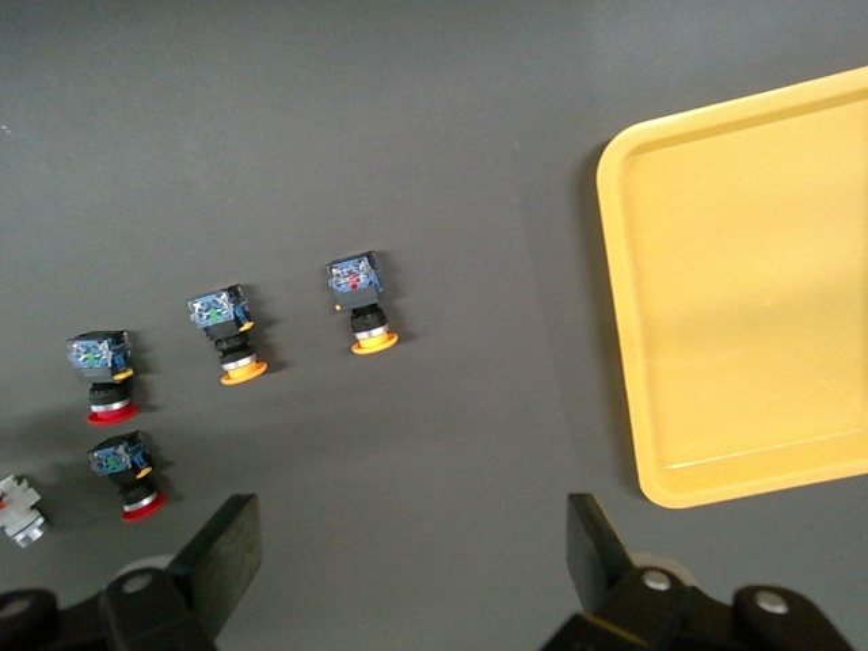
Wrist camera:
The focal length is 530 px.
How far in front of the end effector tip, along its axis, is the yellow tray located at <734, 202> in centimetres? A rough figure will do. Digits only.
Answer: 26
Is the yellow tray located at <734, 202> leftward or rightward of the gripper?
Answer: right
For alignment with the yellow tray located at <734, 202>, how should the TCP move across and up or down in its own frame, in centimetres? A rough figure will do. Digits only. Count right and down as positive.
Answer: [25, -13]
